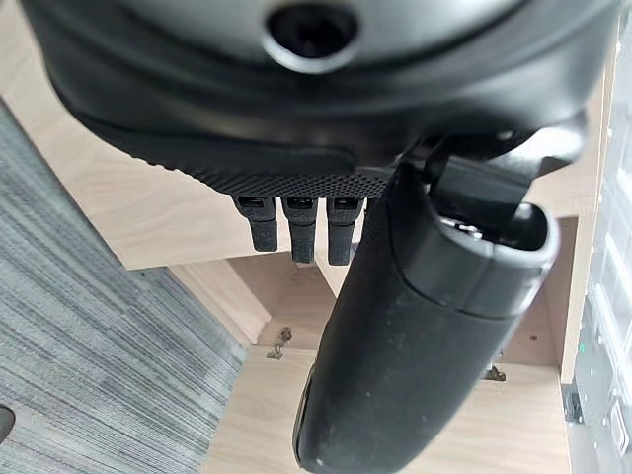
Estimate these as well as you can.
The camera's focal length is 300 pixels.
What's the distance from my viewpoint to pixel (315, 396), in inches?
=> 3.2 inches
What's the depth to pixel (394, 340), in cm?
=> 6.4 centimeters
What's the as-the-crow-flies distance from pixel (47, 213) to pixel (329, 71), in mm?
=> 686 millimeters
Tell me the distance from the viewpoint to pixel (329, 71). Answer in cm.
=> 5.0 centimeters
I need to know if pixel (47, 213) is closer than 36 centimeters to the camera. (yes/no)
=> no
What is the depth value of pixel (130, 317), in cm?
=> 63.1 centimeters
